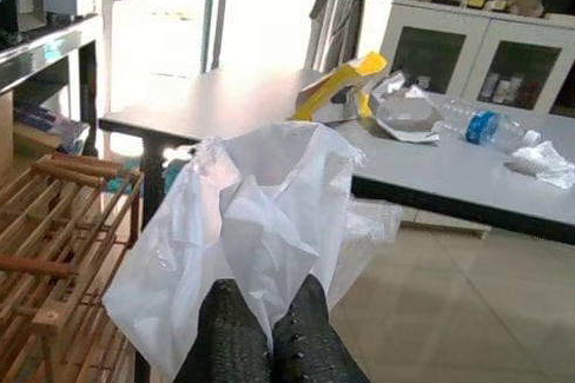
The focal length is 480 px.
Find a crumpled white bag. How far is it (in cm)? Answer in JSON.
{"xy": [244, 228], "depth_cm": 9.0}
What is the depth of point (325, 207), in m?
0.113
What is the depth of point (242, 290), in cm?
8.1
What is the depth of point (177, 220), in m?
0.128
